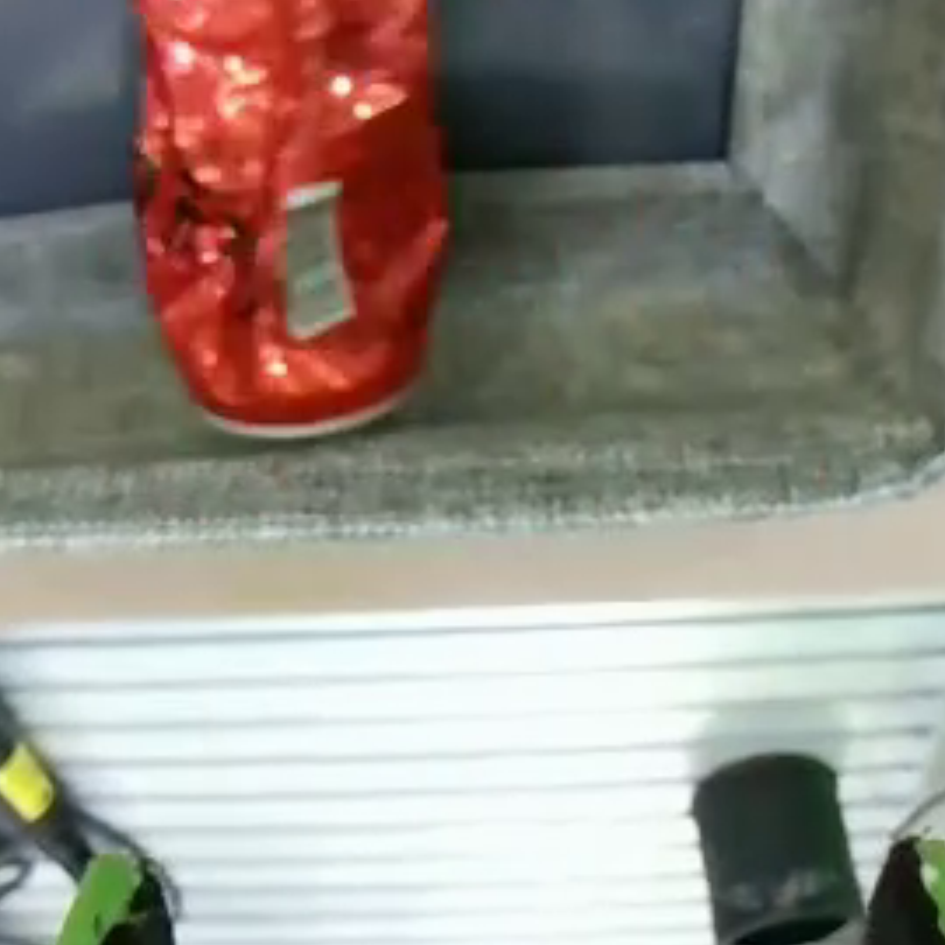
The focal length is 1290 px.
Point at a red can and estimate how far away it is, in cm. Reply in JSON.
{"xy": [292, 201], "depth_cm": 22.0}
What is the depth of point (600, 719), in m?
0.612
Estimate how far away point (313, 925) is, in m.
0.740
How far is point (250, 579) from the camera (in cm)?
34.9
